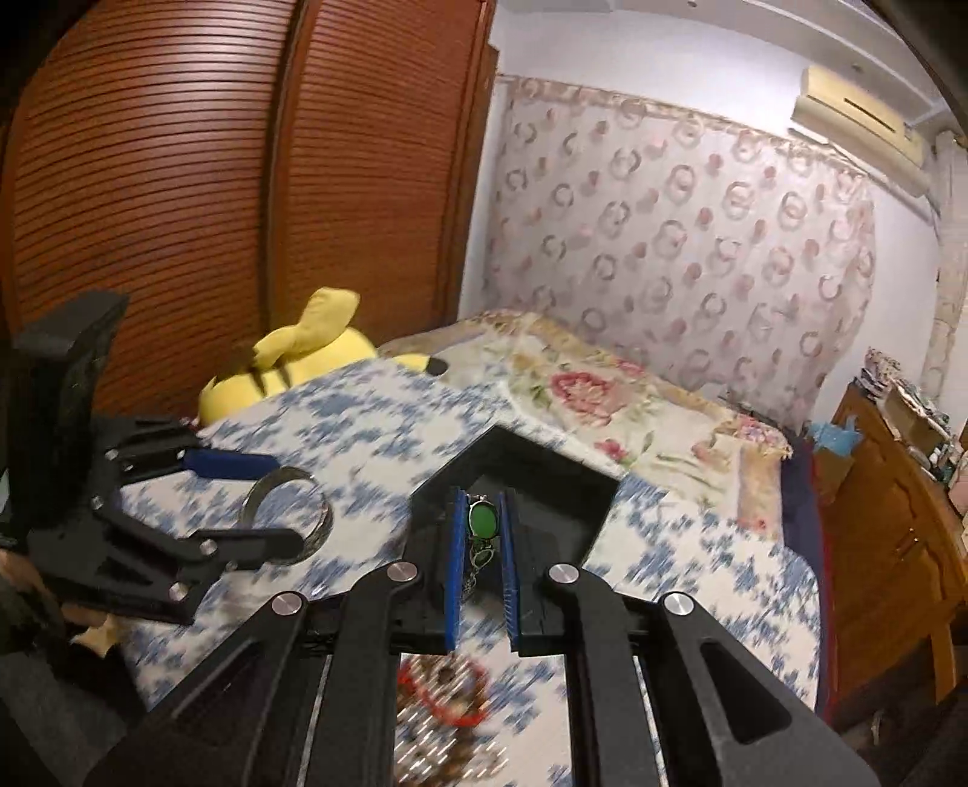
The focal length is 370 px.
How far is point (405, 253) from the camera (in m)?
1.155
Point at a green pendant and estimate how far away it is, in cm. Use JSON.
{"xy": [482, 517], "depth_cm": 11.4}
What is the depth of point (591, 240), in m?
1.889
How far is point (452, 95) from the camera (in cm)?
93.8
